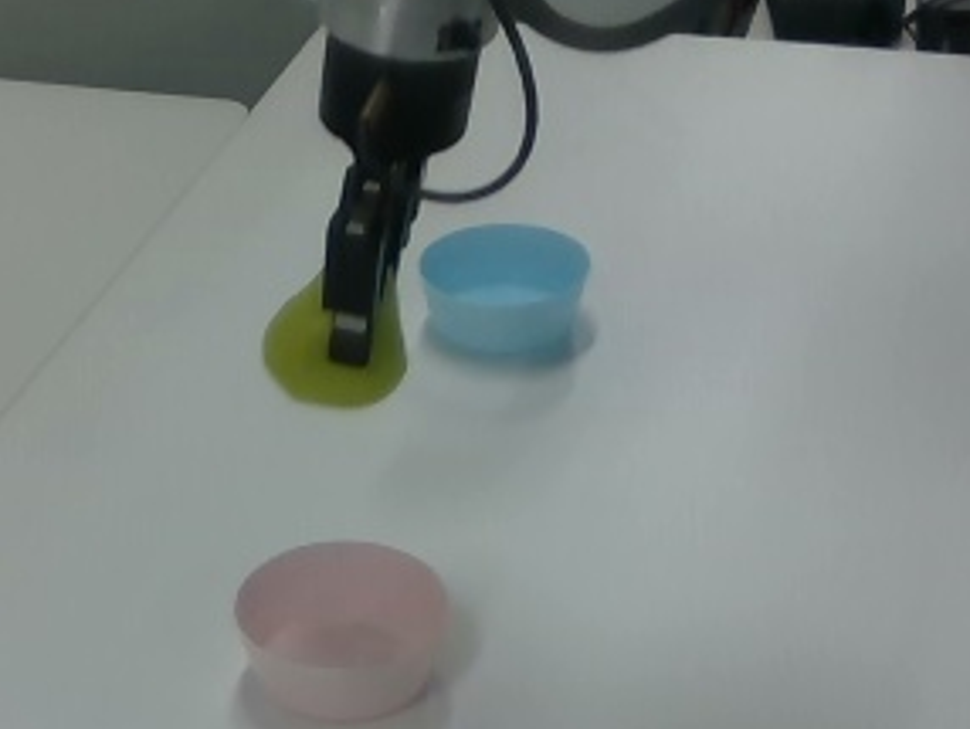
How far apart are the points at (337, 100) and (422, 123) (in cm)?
4.2
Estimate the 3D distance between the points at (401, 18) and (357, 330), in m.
0.173
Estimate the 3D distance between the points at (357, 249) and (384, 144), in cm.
5.1
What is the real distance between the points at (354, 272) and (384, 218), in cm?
3.4
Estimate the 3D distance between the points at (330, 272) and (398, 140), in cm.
7.1
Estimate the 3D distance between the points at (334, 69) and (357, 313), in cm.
12.0
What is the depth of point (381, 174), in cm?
99.6
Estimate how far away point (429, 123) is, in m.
0.981
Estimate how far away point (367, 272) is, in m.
1.001
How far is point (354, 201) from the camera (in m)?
1.007
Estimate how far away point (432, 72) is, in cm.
97.0
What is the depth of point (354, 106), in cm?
98.1
